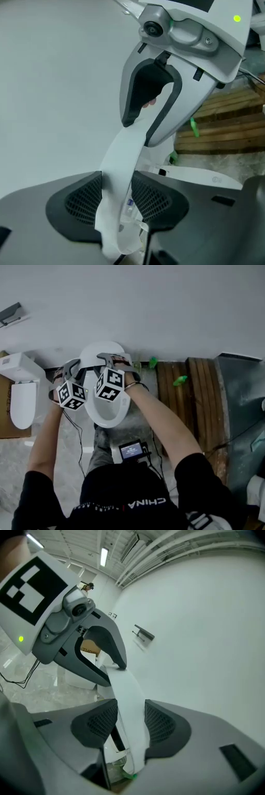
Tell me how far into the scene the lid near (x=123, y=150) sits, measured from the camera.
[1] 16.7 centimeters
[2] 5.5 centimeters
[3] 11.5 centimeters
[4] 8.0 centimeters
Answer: 3
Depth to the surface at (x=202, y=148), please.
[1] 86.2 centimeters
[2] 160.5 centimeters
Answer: 1
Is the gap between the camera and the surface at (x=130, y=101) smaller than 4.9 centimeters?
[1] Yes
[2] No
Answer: 2
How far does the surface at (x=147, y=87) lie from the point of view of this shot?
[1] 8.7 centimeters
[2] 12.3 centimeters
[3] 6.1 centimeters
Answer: 2
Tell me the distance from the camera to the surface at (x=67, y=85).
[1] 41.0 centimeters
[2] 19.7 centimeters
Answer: 1
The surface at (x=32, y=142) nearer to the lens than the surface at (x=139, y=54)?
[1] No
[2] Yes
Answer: 1
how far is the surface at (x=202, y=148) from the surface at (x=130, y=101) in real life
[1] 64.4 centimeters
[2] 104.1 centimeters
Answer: 2
